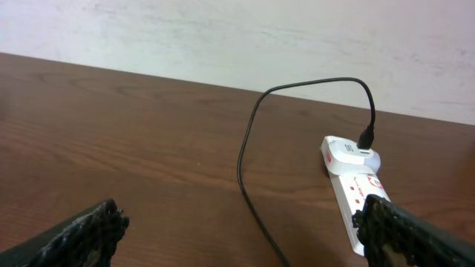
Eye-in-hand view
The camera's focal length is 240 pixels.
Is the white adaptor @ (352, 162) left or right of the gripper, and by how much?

Right: 6.4 in.

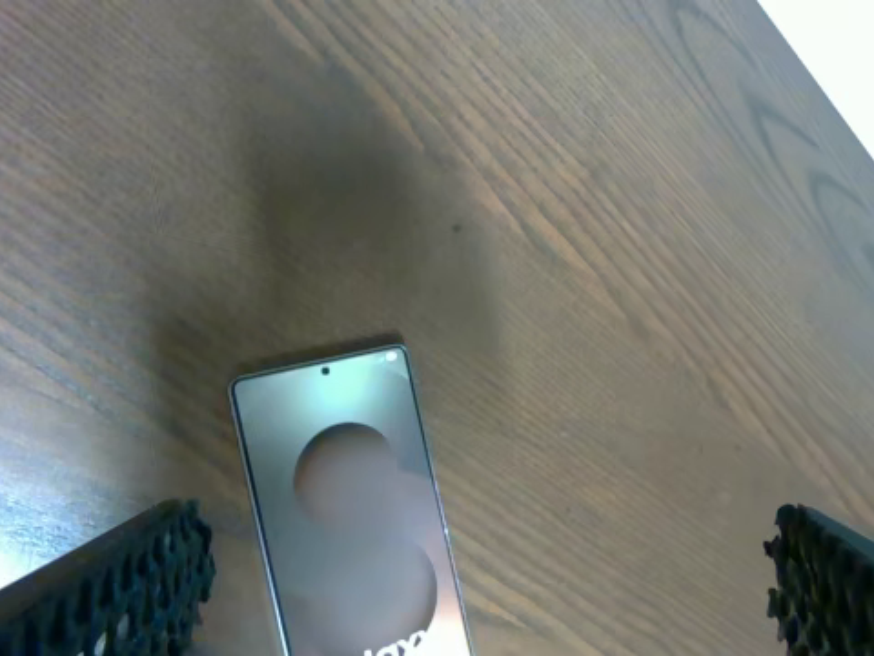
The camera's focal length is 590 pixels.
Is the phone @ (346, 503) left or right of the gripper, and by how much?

Left: 2.6 in.

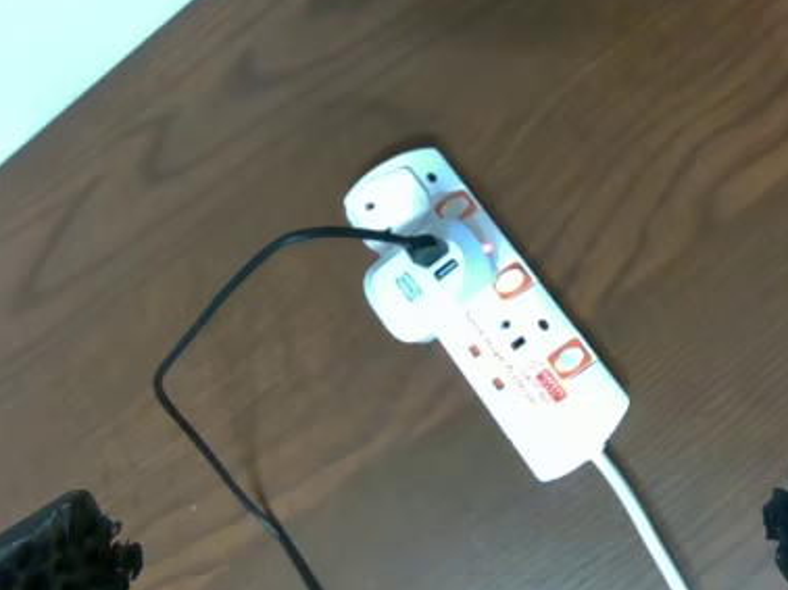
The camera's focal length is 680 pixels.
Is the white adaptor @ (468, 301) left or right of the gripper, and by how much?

Right: 0.9 in.

